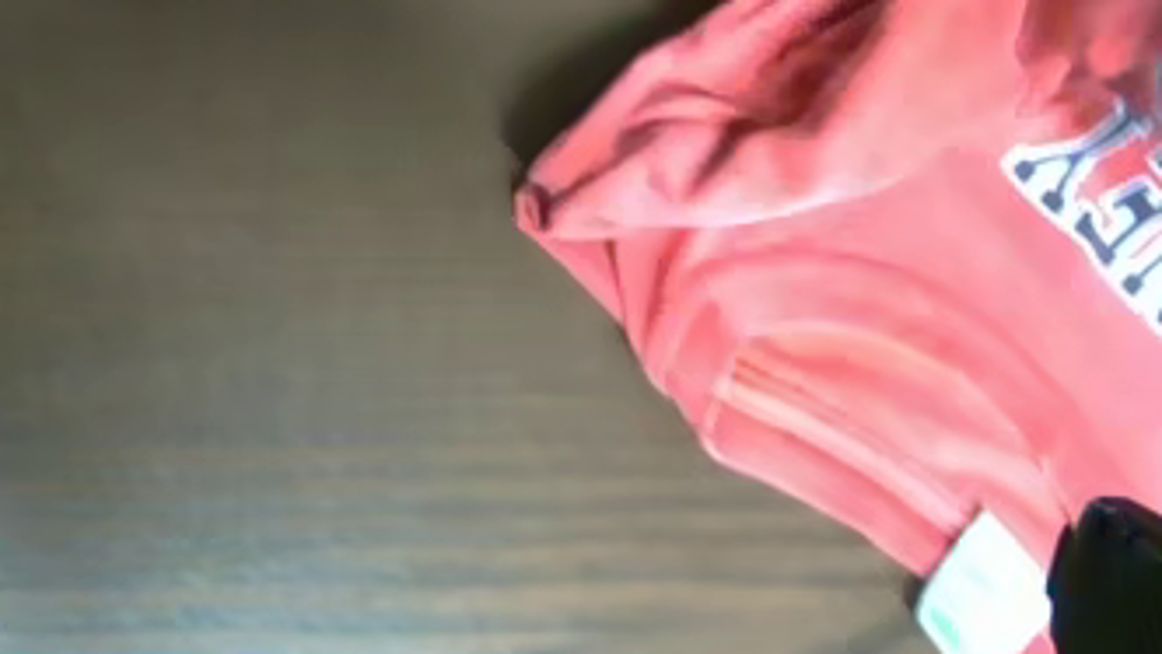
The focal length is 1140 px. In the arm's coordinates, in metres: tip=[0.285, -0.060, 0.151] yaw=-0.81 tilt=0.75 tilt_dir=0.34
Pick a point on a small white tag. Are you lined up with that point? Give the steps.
Small white tag: pixel (981, 603)
Where the gripper would land, going straight down: (241, 467)
Error right in the picture ≈ 0.196 m
Error up in the picture ≈ -0.036 m
Picture right, in the arm's axes = (cos(yaw), sin(yaw)) = (cos(-0.81), sin(-0.81)) = (0.689, -0.724)
Picture up, in the arm's axes = (-sin(yaw), cos(yaw)) = (0.724, 0.689)
Move = error right × picture right + error up × picture up = 0.196 × (0.689, -0.724) + (-0.036) × (0.724, 0.689) = (0.109, -0.167) m
Goal = tip + move = (0.285, -0.060) + (0.109, -0.167) = (0.394, -0.227) m
Length of the move = √(0.109² + (-0.167)²) = 0.199 m
Lined up (within 0.02 m)? 0.199 ≥ 0.02, so no
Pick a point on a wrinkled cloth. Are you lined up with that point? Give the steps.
Wrinkled cloth: pixel (943, 218)
Where the gripper would land, going straight down: (241, 467)
Error right in the picture ≈ 0.189 m
Error up in the picture ≈ 0.067 m
Picture right, in the arm's axes = (cos(yaw), sin(yaw)) = (cos(-0.81), sin(-0.81)) = (0.689, -0.724)
Picture up, in the arm's axes = (-sin(yaw), cos(yaw)) = (0.724, 0.689)
Move = error right × picture right + error up × picture up = 0.189 × (0.689, -0.724) + 0.067 × (0.724, 0.689) = (0.179, -0.091) m
Goal = tip + move = (0.285, -0.060) + (0.179, -0.091) = (0.464, -0.151) m
Length of the move = √(0.179² + (-0.091)²) = 0.201 m
Lined up (within 0.02 m)? 0.201 ≥ 0.02, so no
